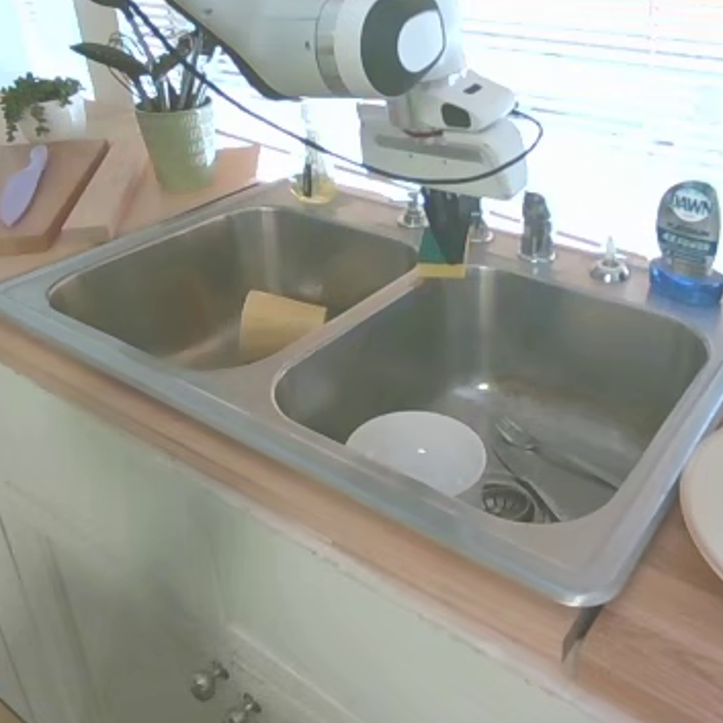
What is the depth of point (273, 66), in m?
0.70
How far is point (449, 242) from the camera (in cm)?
86.7
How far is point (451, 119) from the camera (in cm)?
74.9
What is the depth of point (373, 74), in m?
0.66
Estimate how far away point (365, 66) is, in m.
0.65
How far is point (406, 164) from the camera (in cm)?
84.0
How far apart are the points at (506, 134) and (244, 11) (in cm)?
25.8
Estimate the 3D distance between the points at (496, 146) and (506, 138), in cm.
1.7
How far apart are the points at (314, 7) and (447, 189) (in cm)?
23.2
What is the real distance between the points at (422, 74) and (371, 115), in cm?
16.6
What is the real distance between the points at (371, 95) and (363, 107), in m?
0.19
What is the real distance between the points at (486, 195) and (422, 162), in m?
0.08
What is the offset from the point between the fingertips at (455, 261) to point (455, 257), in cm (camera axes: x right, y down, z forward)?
0.0, -0.5, -1.7
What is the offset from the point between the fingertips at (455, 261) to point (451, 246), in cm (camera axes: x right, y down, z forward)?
-0.5, -1.6, -2.5
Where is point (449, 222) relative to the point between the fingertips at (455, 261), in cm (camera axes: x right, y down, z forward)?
-0.7, -4.2, -4.2
